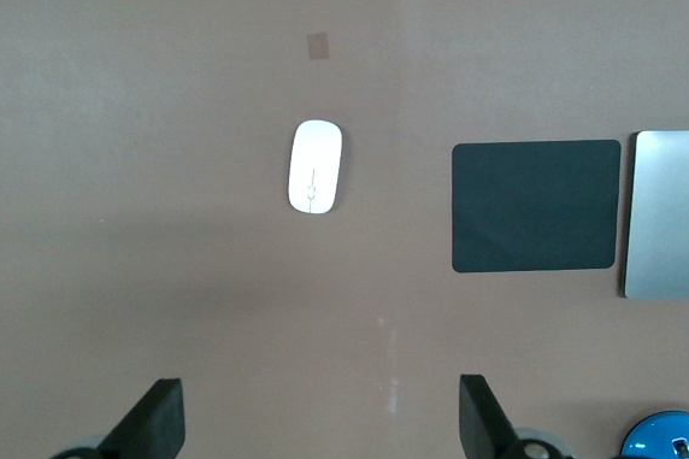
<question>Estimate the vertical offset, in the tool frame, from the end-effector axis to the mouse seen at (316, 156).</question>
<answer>9.0 cm up</answer>
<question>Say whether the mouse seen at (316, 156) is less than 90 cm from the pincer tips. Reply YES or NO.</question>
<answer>YES</answer>
